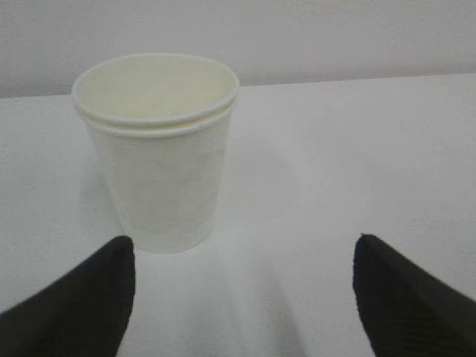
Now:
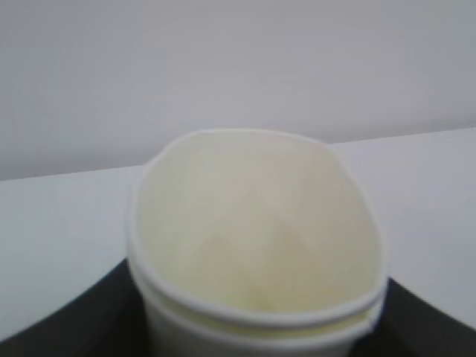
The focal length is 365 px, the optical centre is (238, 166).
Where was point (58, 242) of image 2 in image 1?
[78, 143]
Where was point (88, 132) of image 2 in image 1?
[98, 61]
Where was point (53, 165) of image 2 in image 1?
[69, 88]
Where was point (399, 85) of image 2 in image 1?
[370, 34]
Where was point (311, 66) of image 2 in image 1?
[291, 12]
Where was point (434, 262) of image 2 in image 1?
[357, 171]
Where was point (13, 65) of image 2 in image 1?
out of view
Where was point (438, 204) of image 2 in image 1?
[376, 133]
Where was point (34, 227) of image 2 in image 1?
[59, 132]
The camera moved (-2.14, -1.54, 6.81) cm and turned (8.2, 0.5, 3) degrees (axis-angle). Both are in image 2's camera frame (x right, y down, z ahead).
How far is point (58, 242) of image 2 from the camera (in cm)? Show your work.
Match in image 1: (78, 143)
Lens distortion: small
Without the rotation = (78, 143) rotated by (-8.2, -0.5, -3) degrees = (74, 204)
Parallax in y = 204 - 242 = -38 px
Pixels from centre = 204 - 166 = 38 px
Depth = (focal length * move down - pixels from centre * move ahead) / parallax = (365 * (-1.54) - 38 * 6.81) / (-38) = (-562.1 - 258.78) / (-38) = -820.88 / (-38) = 21.6 cm
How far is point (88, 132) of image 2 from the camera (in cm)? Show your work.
Match in image 1: (98, 61)
Lens distortion: small
Without the rotation = (98, 61) rotated by (-8.2, -0.5, -3) degrees = (95, 123)
Parallax in y = 123 - 132 = -9 px, too small to triangulate
Depth by eye ~ 30.2 cm
